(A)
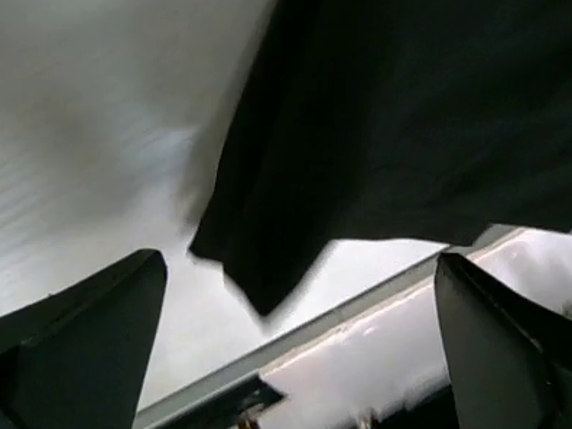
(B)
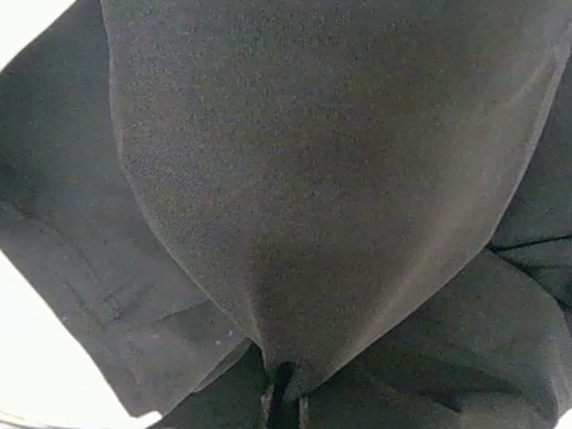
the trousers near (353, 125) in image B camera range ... 104 millimeters
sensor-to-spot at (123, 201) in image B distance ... 296 millimeters
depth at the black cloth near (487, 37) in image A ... 145 millimeters
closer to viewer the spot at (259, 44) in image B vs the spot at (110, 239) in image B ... The spot at (259, 44) in image B
